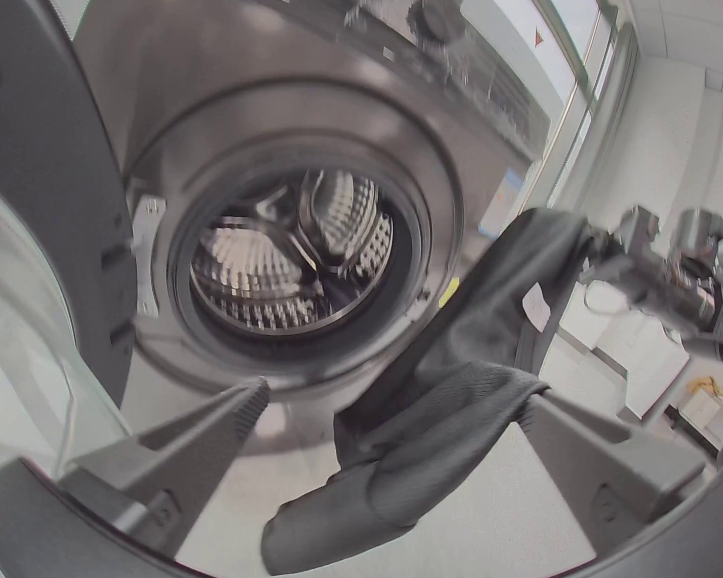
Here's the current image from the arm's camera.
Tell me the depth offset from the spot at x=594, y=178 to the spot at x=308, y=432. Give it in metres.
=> -0.994 m.
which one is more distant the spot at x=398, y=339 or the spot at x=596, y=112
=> The spot at x=596, y=112.
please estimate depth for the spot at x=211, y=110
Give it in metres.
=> 0.173 m.
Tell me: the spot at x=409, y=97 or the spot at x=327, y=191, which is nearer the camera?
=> The spot at x=409, y=97.
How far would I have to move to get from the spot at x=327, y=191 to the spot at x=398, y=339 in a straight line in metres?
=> 0.346 m.
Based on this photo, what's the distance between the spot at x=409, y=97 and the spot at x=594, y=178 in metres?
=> 2.318 m.
